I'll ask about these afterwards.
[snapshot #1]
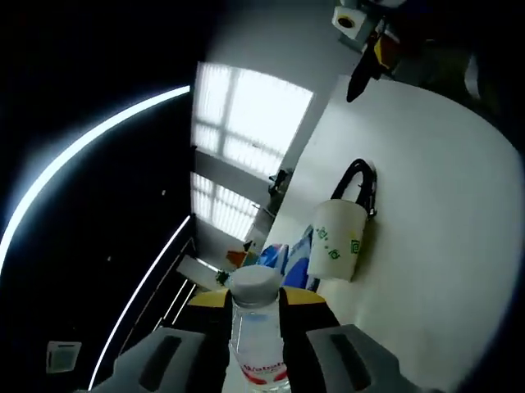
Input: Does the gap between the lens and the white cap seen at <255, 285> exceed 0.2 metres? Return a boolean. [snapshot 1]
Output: False
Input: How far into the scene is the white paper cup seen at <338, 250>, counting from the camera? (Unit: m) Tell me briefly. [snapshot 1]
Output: The camera is 0.17 metres from the white paper cup seen at <338, 250>.
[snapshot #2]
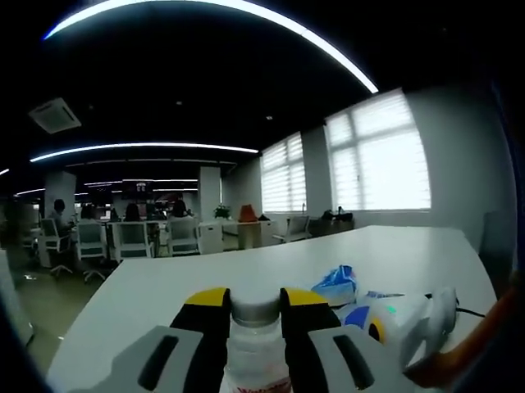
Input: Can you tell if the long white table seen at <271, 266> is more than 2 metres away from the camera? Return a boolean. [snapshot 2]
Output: False
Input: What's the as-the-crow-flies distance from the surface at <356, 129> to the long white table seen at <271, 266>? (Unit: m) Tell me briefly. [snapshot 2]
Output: My estimate is 2.73 metres.
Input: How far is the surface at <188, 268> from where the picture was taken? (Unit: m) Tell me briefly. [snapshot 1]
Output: About 4.68 metres.
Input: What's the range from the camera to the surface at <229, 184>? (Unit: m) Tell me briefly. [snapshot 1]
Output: Maybe 3.66 metres.
